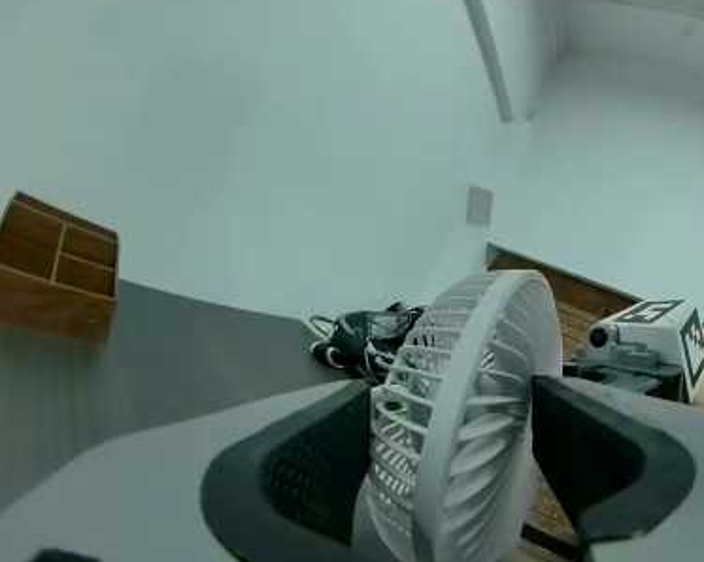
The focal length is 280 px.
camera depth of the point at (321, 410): 7.8 cm
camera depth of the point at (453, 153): 117.1 cm
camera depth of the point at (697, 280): 74.7 cm
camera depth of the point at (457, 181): 129.2 cm
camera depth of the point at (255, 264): 81.3 cm
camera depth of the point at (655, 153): 91.5 cm
